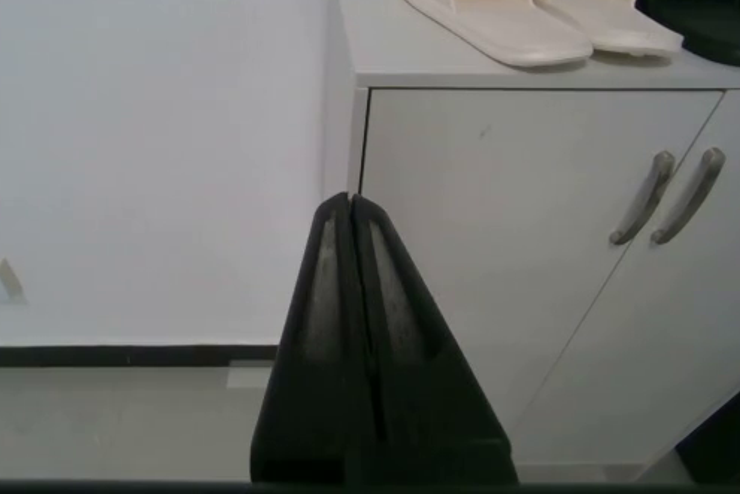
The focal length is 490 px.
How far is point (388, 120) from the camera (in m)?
0.281
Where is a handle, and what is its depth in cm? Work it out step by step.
Pixel: (715, 158)
Edges: (661, 243), (721, 150)
Span in the image = sqrt((721 - 661)^2 + (243 - 150)^2) = 111 px
Real span: about 7.5 cm
Depth = focal length * real span / span in the image = 490 * 7.5 / 111 = 33.1 cm
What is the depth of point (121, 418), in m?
0.761
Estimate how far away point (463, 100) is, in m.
0.277
